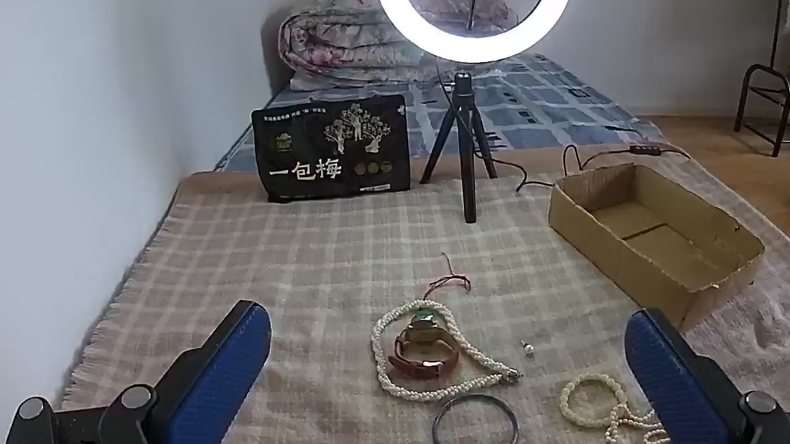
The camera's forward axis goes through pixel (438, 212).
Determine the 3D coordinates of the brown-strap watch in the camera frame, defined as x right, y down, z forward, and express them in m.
(-0.017, 0.157, 0.389)
